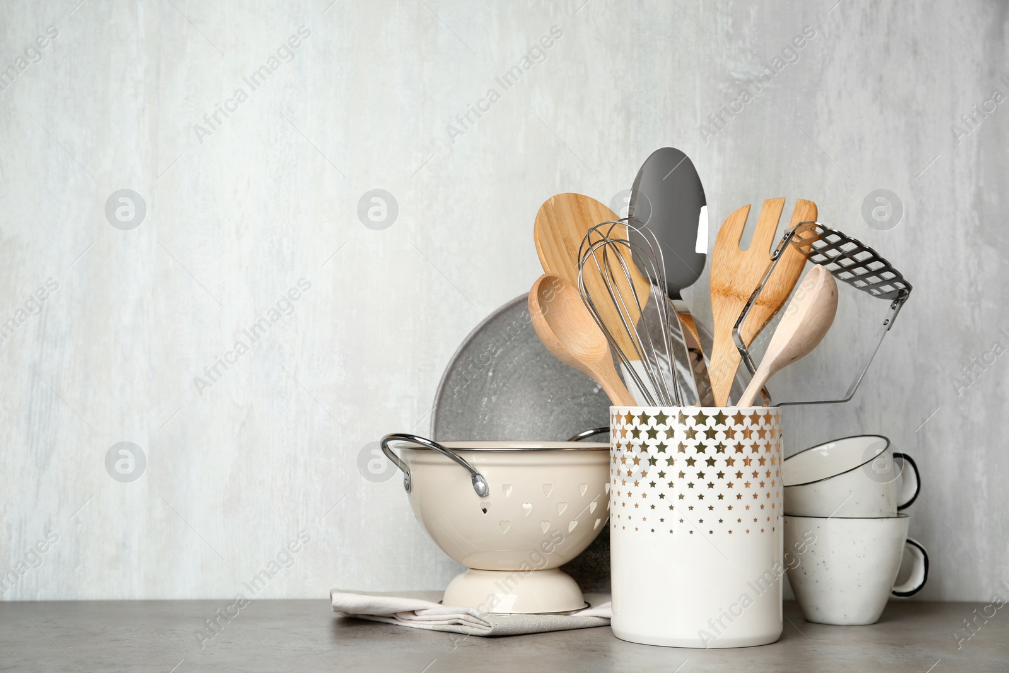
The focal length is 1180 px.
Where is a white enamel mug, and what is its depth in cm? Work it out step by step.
Location: (850, 566)
Opposite edges: (788, 568), (927, 563)
Apparent size = √((927 − 788)² + (568 − 563)²) = 139 px
True size ≈ 10.4 cm
Distance from the camera = focal length × true size / apparent size = 1180 × 10.4 / 139 = 88.3 cm
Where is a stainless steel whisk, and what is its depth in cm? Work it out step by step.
Location: (633, 307)
Opposite edges: (605, 222), (665, 405)
Apparent size = √((665 − 605)² + (405 − 222)²) = 193 px
True size ≈ 14.8 cm
Distance from the camera = focal length × true size / apparent size = 1180 × 14.8 / 193 = 90.5 cm
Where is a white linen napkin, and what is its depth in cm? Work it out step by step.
Location: (461, 617)
Opposite edges: (334, 605), (608, 622)
Apparent size = √((608 − 334)² + (622 − 605)²) = 275 px
True size ≈ 20.2 cm
Distance from the camera = focal length × true size / apparent size = 1180 × 20.2 / 275 = 86.7 cm
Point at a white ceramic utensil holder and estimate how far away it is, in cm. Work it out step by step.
Location: (696, 526)
Opposite edges: (692, 407), (700, 647)
Apparent size = √((700 − 692)² + (647 − 407)²) = 240 px
True size ≈ 16.4 cm
Distance from the camera = focal length × true size / apparent size = 1180 × 16.4 / 240 = 80.6 cm
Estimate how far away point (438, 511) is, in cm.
86.3
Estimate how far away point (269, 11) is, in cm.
105.0
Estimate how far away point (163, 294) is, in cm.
101.9
